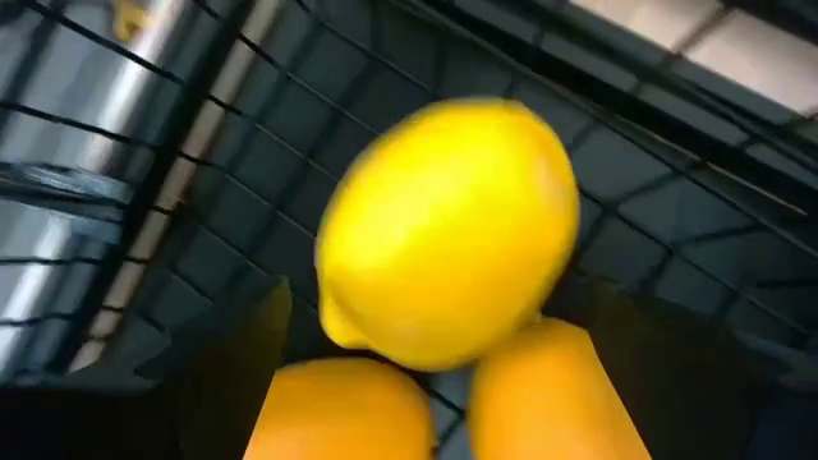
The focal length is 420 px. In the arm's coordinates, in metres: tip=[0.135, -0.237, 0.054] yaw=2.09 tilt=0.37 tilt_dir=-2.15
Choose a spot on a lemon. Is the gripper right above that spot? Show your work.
Lemon: at (447, 234)
Going straight down, the gripper lands at: (450, 297)
Offset right in the picture ~ 0.000 m
Offset up in the picture ~ 0.017 m
Picture right, in the arm's axes = (cos(yaw), sin(yaw)) = (cos(2.09), sin(2.09)) = (-0.496, 0.868)
Picture up, in the arm's axes = (-sin(yaw), cos(yaw)) = (-0.868, -0.496)
Move = offset right * picture right + offset up * picture up = 0.000 * (-0.496, 0.868) + 0.017 * (-0.868, -0.496) = (-0.015, -0.008) m
New position = tip + move = (0.135, -0.237) + (-0.015, -0.008) = (0.120, -0.245) m
Distance to move = sqrt((-0.015)**2 + (-0.008)**2) = 0.017 m
Lined up (within 0.02 m)? 0.017 < 0.02, so yes
